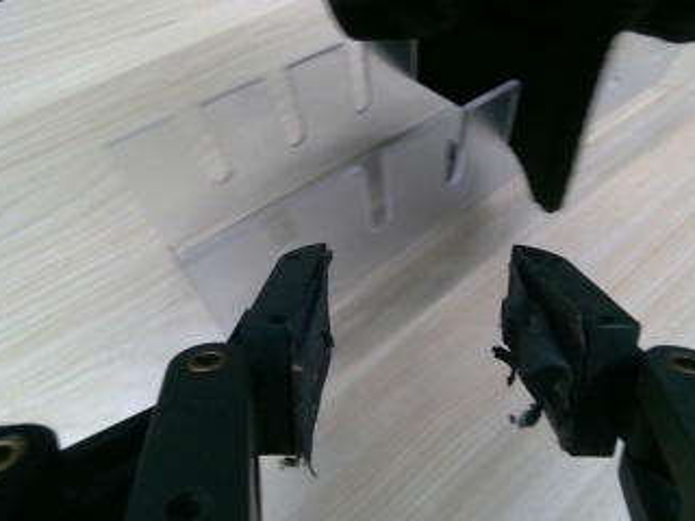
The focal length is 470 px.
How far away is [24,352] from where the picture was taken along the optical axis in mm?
210

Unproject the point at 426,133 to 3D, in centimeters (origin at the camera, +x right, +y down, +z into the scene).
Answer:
(2.9, -4.6, 17.0)

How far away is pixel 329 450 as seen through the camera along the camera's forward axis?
0.581ft

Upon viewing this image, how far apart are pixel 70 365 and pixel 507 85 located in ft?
0.699

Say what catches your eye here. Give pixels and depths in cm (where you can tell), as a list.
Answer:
- cap (554,120): 14.7 cm
- clear stand (355,163)

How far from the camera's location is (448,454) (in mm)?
172

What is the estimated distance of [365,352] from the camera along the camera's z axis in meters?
0.198

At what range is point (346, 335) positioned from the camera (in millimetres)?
203

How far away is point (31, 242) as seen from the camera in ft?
0.804

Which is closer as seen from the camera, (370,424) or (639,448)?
(639,448)

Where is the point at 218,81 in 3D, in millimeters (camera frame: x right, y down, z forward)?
(-83, -117, 313)

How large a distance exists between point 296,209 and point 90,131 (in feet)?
0.664

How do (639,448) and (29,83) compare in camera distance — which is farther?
(29,83)

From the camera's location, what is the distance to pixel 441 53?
0.685 ft

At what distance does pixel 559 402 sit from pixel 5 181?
0.992 ft

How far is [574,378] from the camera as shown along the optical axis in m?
0.075

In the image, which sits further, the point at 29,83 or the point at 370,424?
the point at 29,83

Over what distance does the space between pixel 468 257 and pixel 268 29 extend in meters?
0.236
